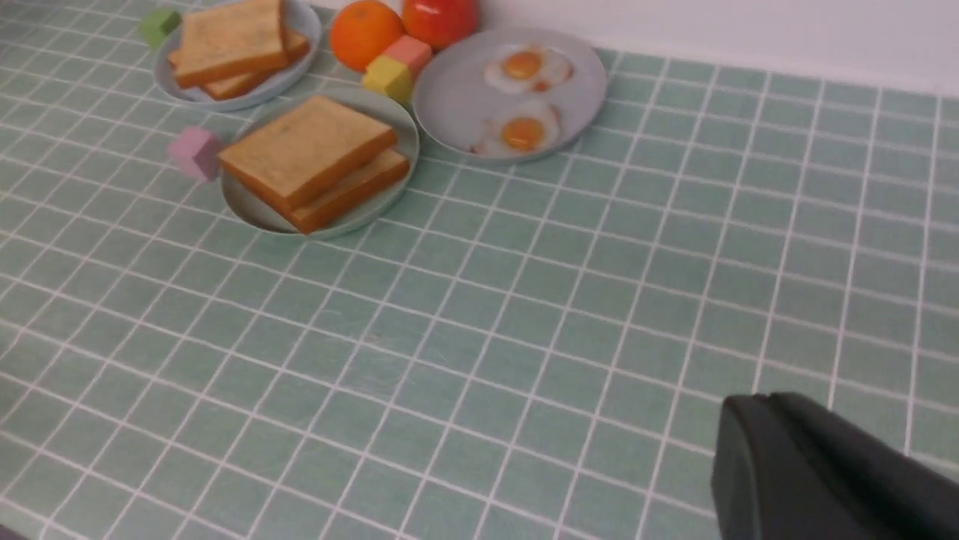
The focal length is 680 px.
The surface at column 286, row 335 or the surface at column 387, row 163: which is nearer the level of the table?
surface at column 286, row 335

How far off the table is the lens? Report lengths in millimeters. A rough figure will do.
451

